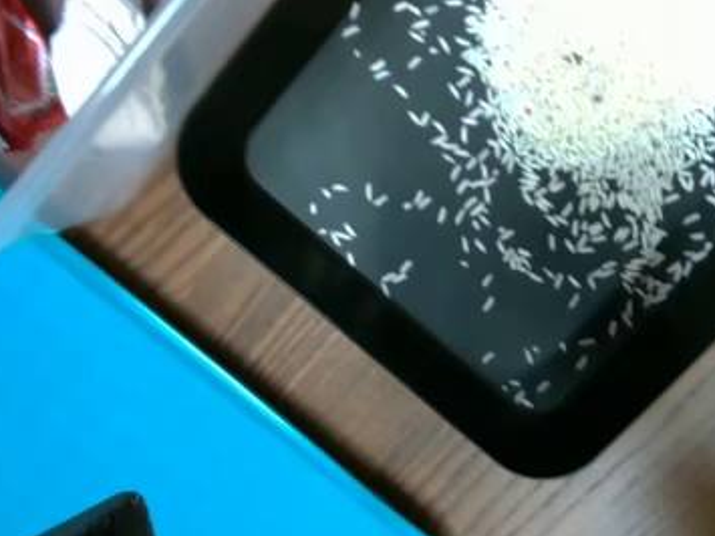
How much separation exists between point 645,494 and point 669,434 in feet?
0.098

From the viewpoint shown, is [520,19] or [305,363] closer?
[520,19]

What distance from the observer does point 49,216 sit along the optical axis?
0.213m

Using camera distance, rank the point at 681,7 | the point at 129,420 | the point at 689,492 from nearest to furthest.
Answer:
1. the point at 681,7
2. the point at 689,492
3. the point at 129,420

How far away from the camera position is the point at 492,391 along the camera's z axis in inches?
10.49

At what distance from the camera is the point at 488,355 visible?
264 millimetres

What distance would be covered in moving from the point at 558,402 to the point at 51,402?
0.216 m

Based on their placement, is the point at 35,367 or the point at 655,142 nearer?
the point at 655,142

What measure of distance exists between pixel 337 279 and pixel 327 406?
0.187ft

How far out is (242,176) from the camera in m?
0.266

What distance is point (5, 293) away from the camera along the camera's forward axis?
0.294 m

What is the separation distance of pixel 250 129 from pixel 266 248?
0.047 metres

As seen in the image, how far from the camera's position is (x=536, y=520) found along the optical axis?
27.6 cm

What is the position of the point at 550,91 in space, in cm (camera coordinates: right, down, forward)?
(7.3, -6.6, 23.9)

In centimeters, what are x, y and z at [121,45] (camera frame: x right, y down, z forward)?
(-7.8, -7.5, 23.9)

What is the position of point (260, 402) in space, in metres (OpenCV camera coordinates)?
(-0.039, 0.056, 0.279)

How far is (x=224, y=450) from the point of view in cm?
29.1

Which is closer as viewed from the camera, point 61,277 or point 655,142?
point 655,142

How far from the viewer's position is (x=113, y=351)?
29.1cm

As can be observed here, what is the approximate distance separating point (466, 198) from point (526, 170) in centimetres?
2.6

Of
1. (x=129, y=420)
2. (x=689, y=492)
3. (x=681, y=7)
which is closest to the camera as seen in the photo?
(x=681, y=7)

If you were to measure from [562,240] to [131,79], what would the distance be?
0.160 m

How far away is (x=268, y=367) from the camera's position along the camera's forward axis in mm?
284
